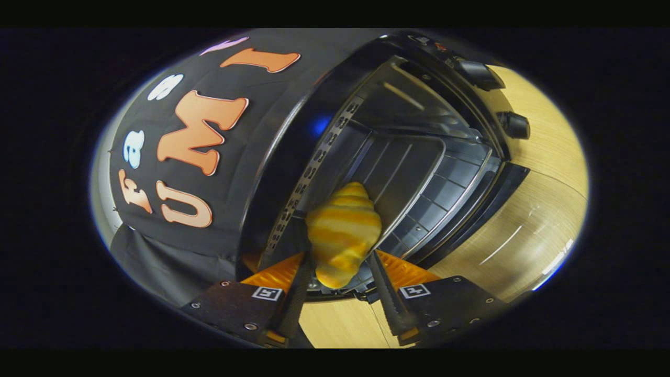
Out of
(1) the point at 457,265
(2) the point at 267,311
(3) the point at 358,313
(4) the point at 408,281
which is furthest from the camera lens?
(3) the point at 358,313

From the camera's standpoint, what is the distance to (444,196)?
15.2 cm

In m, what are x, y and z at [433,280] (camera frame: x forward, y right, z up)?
(0.073, 0.052, -0.054)

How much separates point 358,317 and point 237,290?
248 millimetres

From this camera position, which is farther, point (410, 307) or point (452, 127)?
point (452, 127)

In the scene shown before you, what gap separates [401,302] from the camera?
6.2 cm

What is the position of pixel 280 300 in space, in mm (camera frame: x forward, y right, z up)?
(66, -29, -60)

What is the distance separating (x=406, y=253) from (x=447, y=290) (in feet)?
0.37

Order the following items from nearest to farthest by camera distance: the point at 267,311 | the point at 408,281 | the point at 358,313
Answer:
the point at 267,311, the point at 408,281, the point at 358,313

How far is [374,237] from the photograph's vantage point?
5.75 inches

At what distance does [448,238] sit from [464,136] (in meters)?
0.12

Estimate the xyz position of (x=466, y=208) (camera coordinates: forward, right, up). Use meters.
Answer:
(0.132, 0.122, -0.015)

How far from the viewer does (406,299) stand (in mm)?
63

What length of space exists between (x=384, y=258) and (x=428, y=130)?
161 mm

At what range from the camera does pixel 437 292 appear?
0.06m

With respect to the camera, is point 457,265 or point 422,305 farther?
point 457,265

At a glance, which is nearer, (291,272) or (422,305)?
(422,305)

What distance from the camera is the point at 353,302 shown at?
0.25m

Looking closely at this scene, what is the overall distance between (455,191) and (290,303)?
0.565 ft

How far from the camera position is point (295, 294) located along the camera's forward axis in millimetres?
82

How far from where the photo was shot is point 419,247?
16.3 cm

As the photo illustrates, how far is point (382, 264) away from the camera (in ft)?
0.38

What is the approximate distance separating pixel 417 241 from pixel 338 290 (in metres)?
0.14
